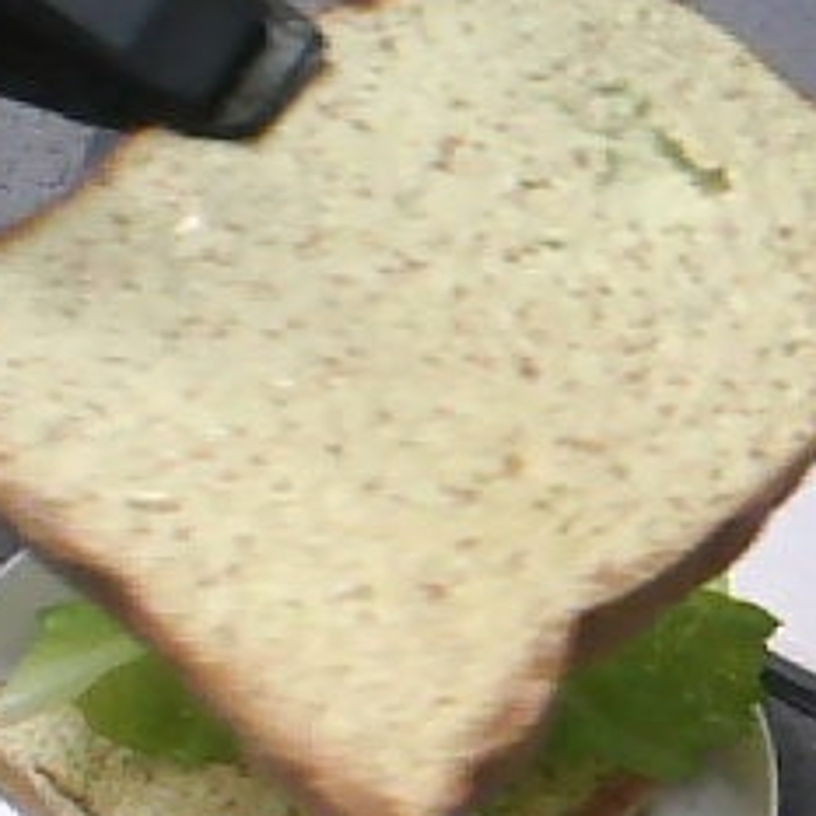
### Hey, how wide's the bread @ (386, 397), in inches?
Around 3.8 in, I'd say.

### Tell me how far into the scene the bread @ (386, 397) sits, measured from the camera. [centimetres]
The camera is 23.7 cm from the bread @ (386, 397).

